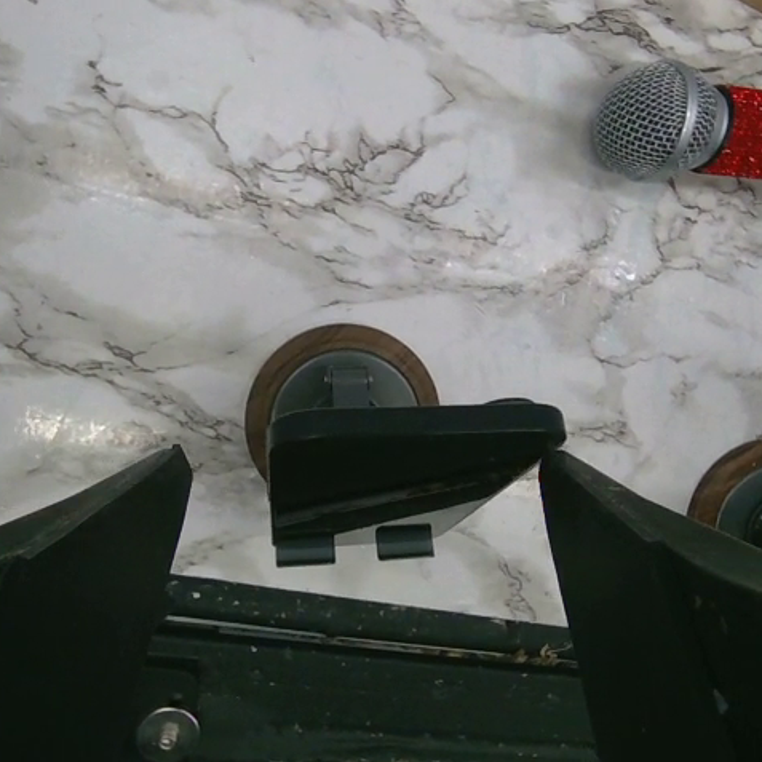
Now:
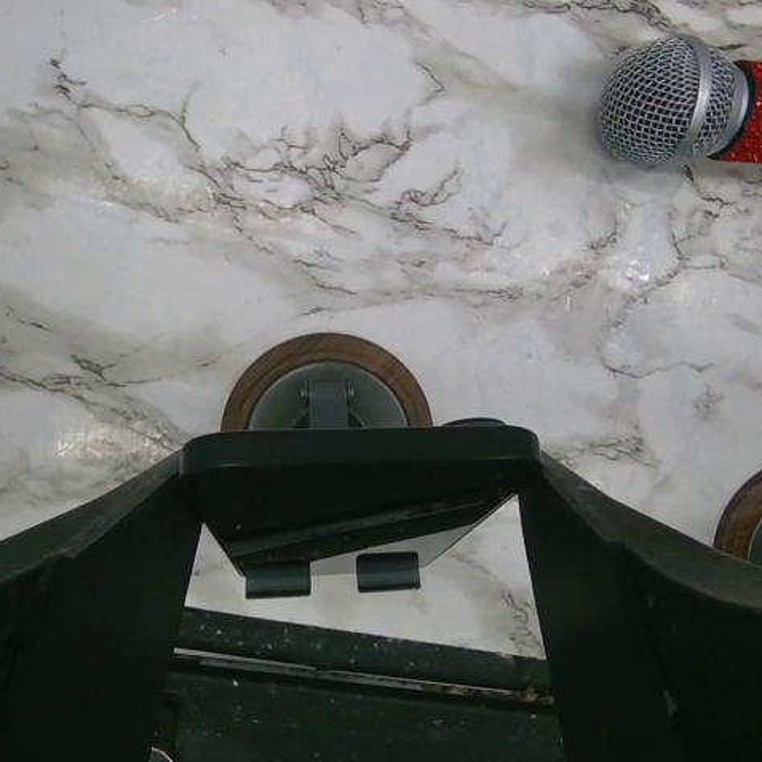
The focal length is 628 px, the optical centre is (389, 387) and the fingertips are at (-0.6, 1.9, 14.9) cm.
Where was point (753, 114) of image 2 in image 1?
[731, 133]
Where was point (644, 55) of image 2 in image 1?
[639, 78]
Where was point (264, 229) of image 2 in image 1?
[288, 226]
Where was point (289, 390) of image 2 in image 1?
[310, 377]
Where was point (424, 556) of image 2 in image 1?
[436, 528]
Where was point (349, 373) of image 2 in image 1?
[366, 361]
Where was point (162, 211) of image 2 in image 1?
[192, 208]
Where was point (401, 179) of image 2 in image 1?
[415, 182]
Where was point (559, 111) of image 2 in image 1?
[559, 123]
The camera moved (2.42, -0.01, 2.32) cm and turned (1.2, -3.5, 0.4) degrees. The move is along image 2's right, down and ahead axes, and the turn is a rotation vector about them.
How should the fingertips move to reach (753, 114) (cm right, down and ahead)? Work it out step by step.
Same point in image 1: (731, 133)
Lens distortion: small
With the camera's turn undone = (731, 133) rotated by (-1.2, 3.5, -0.4) degrees = (778, 137)
Shift in x = 778 − 753 = 25 px
Pixels from centre = 778 − 389 = 389 px
Depth = (focal length × move right − pixels from centre × move ahead) / shift = (628 × 2.42 − 389 × 2.32) / 25 = (1519.76 − 902.48) / 25 = 617.28 / 25 = 24.7 cm
Right of the camera ≈ 14.5 cm
Down from the camera ≈ -10.9 cm
From the fingertips = (right, down, depth) − fingertips = (14.5, -10.9, 24.7) − (-0.6, 1.9, 14.9) = (15.1, -12.8, 9.8) cm
Between the fingers? no
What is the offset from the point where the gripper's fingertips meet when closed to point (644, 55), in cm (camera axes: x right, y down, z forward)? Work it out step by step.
Same point in image 1: (639, 78)
Lens distortion: small
With the camera's turn undone = (639, 78) rotated by (-1.2, 3.5, -0.4) degrees = (680, 84)
Shift in x = 680 − 644 = 36 px
Pixels from centre = 680 − 389 = 291 px
Depth = (focal length × move right − pixels from centre × move ahead) / shift = (628 × 2.42 − 291 × 2.32) / 36 = (1519.76 − 675.12) / 36 = 844.64 / 36 = 23.5 cm
Right of the camera ≈ 9.7 cm
Down from the camera ≈ -12.6 cm
From the fingertips = (right, down, depth) − fingertips = (9.7, -12.6, 23.5) − (-0.6, 1.9, 14.9) = (10.3, -14.5, 8.6) cm
Between the fingers? no
